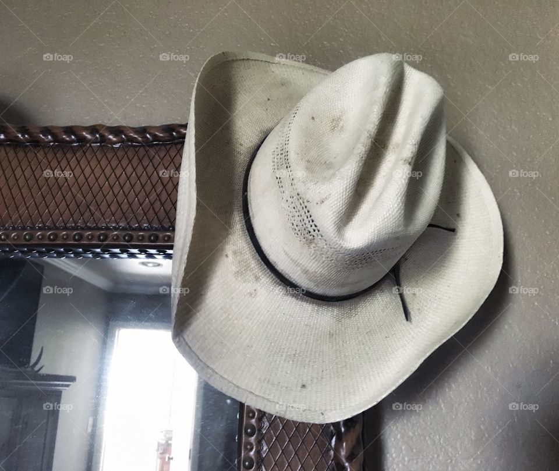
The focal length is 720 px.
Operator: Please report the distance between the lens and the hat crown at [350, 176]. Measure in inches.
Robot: Roughly 22.4 inches.
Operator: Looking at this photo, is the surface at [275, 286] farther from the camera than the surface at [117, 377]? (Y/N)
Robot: N
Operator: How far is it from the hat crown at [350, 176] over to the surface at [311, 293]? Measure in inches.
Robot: Close to 4.9 inches.
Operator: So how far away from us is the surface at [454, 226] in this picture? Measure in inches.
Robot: Maybe 28.3 inches.
